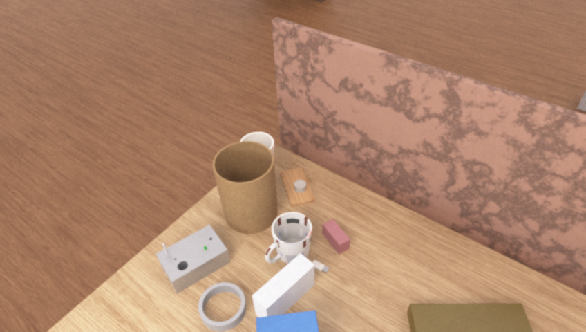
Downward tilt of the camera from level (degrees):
45°
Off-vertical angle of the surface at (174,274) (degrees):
90°
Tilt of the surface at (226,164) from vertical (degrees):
0°
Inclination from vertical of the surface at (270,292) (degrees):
90°
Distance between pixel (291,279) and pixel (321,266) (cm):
11.3 centimetres
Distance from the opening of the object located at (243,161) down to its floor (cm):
16.8 centimetres
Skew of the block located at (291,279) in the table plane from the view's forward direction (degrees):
47°
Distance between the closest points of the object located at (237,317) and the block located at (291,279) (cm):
2.1 centimetres
